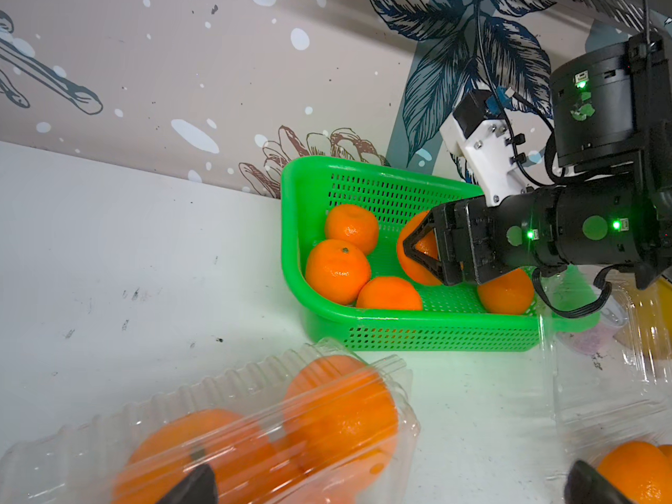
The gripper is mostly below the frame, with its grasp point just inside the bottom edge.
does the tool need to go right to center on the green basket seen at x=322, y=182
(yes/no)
no
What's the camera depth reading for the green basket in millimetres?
479
